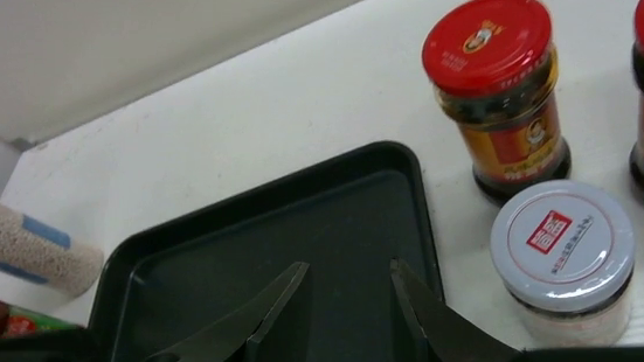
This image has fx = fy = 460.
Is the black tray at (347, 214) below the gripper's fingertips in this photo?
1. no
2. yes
1
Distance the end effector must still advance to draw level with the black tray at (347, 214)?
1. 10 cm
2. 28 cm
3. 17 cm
3
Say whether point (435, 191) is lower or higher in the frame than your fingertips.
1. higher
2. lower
1
